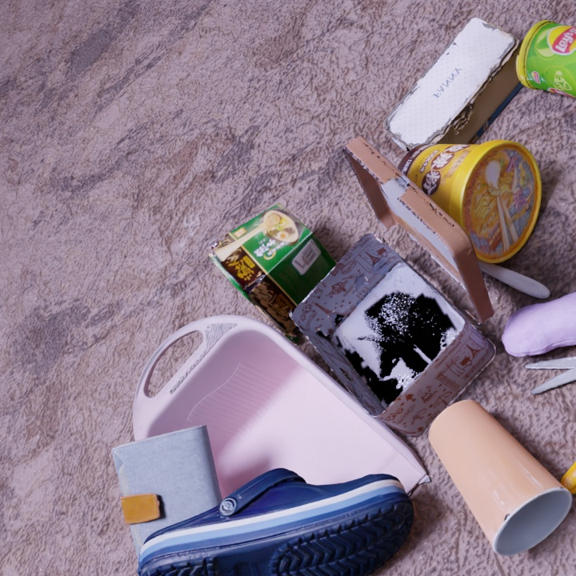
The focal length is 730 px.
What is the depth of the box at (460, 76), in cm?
83.3
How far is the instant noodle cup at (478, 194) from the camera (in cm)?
74.4
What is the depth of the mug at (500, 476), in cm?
63.8
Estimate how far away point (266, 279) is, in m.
0.794
